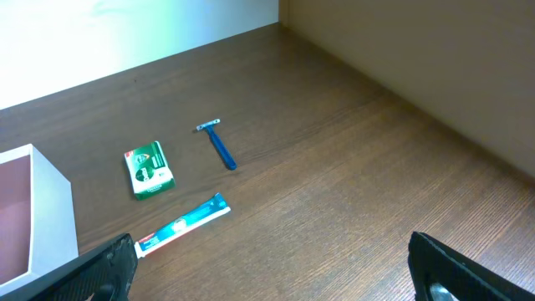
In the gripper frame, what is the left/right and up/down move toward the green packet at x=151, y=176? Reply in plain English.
To center the green packet at x=151, y=176 on the tool axis, the gripper moves 0.170 meters left and 0.131 meters down.
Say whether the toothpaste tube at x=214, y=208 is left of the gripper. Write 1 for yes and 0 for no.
1
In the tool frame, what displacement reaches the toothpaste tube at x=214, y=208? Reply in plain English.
In the end effector's own frame, reaching the toothpaste tube at x=214, y=208 takes a move of 0.073 meters left, 0.164 meters down and 0.242 meters forward.
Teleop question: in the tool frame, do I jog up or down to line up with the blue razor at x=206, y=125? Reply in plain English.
In gripper coordinates, the vertical direction toward the blue razor at x=206, y=125 is down.
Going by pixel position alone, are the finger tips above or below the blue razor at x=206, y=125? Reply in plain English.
In the image, the finger tips are below the blue razor at x=206, y=125.
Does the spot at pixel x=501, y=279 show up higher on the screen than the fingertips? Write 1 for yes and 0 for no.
0.
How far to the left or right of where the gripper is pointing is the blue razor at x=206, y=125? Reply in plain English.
In the left-right direction, the blue razor at x=206, y=125 is displaced from the claw by 0.110 meters left.
